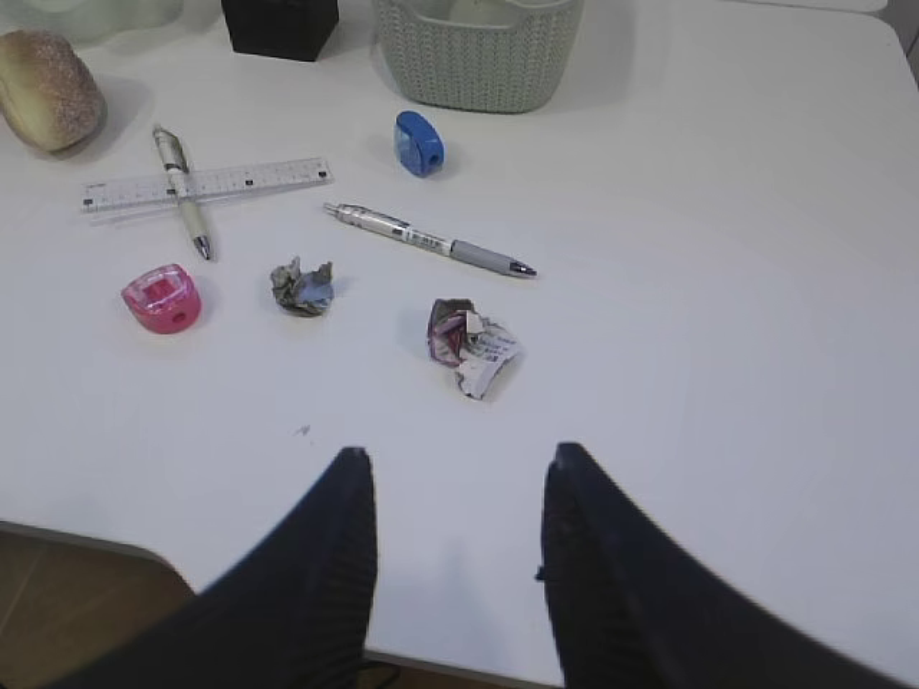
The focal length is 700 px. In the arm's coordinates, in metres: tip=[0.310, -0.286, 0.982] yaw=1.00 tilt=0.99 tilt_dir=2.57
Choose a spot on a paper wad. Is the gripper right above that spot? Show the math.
Paper wad: at (470, 346)
Where the gripper would land: (448, 646)
Gap right in the picture ≈ 0.013 m
Gap up in the picture ≈ 0.151 m
Picture right, in the arm's axes = (cos(yaw), sin(yaw)) = (cos(1.00), sin(1.00)) = (0.540, 0.841)
Picture up, in the arm's axes = (-sin(yaw), cos(yaw)) = (-0.841, 0.540)
Move = gap right × picture right + gap up × picture up = 0.013 × (0.540, 0.841) + 0.151 × (-0.841, 0.540) = (-0.120, 0.092) m
Target = tip + move = (0.310, -0.286) + (-0.120, 0.092) = (0.190, -0.194) m
Distance to move = √((-0.120)² + 0.092²) = 0.151 m
Lined up (within 0.02 m)? 0.151 ≥ 0.02, so no
